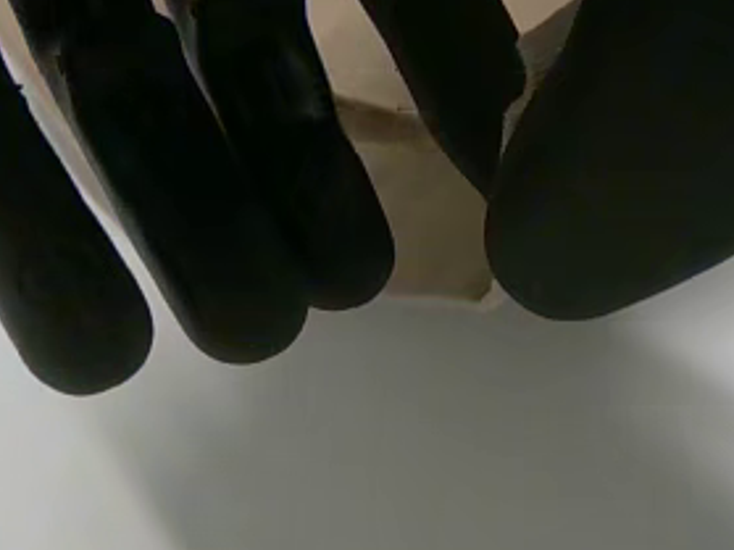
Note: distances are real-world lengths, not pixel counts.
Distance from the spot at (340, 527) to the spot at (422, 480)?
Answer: The real-world distance between the spot at (422, 480) and the spot at (340, 527) is approximately 0.016 metres.
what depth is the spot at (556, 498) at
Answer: The scene depth at the spot at (556, 498) is 0.167 metres.
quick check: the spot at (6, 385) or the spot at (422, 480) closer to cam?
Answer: Of the spot at (6, 385) and the spot at (422, 480), the camera is closer to the spot at (422, 480).
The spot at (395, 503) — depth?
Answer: The depth of the spot at (395, 503) is 0.175 metres.
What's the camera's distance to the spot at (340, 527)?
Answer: The z-distance from the camera to the spot at (340, 527) is 0.176 metres.
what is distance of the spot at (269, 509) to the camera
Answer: Relative to the camera, the spot at (269, 509) sits at a depth of 0.184 metres.
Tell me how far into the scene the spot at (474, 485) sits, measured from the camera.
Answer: Judging by eye, the spot at (474, 485) is 0.172 metres from the camera.
